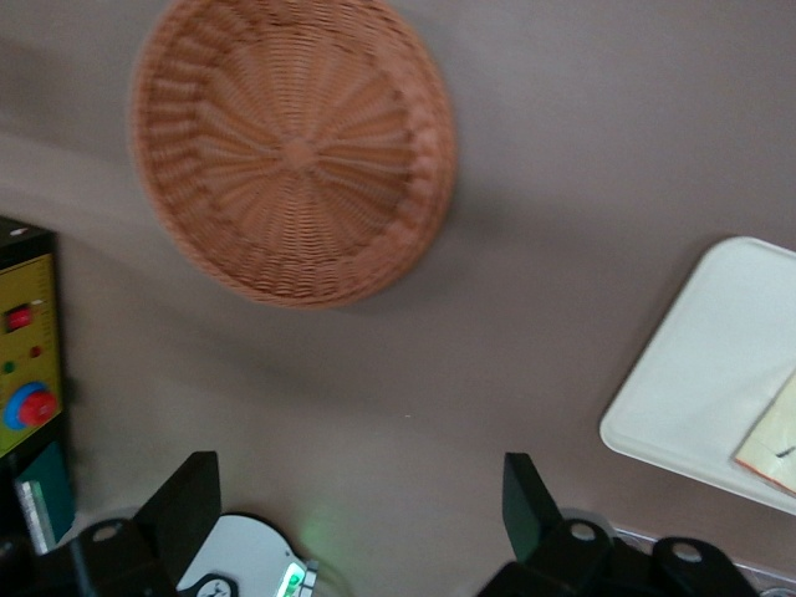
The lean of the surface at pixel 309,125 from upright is 88°.
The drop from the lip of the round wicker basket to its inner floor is 4.4 centimetres.
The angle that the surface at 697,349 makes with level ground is 0°.
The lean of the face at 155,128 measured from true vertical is 26°.
